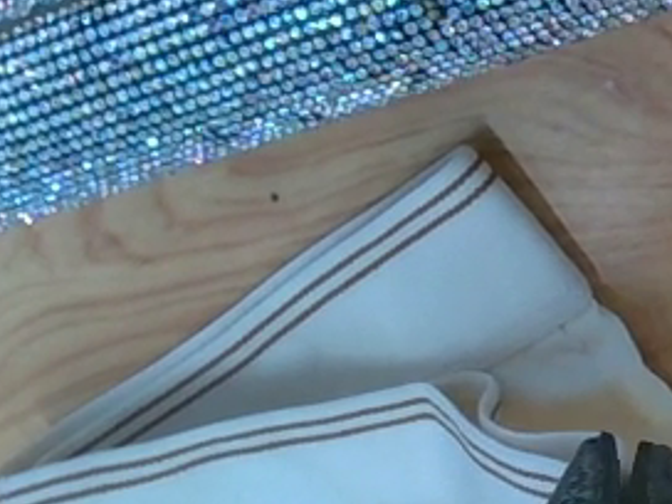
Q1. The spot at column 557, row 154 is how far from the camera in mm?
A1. 188 millimetres

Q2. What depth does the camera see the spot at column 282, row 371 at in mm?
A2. 224 millimetres

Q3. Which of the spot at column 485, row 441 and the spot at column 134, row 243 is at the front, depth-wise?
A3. the spot at column 485, row 441

